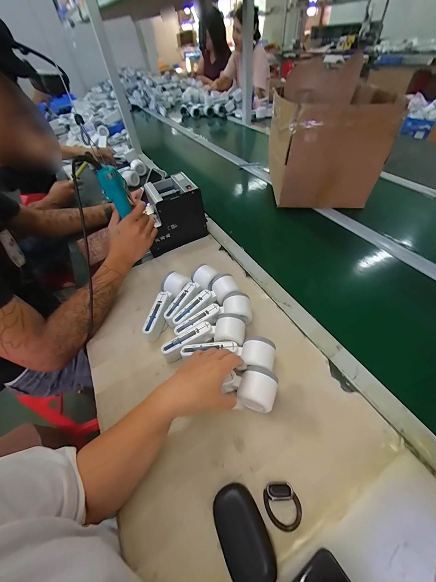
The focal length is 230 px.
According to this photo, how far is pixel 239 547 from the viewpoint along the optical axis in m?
0.27

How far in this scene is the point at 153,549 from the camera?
28.7 cm

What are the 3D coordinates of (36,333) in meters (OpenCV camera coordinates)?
(-0.337, 0.078, 0.422)

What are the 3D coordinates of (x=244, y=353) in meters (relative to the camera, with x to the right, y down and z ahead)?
(0.046, 0.110, 0.401)

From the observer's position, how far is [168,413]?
29.4cm

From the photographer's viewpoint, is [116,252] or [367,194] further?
[367,194]

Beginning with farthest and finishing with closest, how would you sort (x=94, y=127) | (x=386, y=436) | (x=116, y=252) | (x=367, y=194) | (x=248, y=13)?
(x=94, y=127)
(x=248, y=13)
(x=367, y=194)
(x=116, y=252)
(x=386, y=436)

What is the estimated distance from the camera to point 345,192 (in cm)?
68.9

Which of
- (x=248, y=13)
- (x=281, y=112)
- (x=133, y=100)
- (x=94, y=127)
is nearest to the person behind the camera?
(x=281, y=112)

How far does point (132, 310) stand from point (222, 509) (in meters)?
0.40

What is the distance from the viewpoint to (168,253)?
0.67 metres

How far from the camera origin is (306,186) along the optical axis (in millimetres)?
692

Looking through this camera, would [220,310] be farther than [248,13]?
No

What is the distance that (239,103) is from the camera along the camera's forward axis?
4.625ft

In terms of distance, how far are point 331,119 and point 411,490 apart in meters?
0.72

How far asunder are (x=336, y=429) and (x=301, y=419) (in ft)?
0.17

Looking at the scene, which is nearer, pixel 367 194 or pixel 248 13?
pixel 367 194

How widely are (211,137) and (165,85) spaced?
0.64 m

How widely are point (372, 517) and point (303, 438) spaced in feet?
0.35

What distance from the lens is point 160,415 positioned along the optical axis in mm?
294

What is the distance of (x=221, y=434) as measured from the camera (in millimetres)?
358

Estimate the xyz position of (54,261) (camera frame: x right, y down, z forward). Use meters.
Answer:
(-0.692, -0.126, 0.962)

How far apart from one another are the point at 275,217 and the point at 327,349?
532 mm
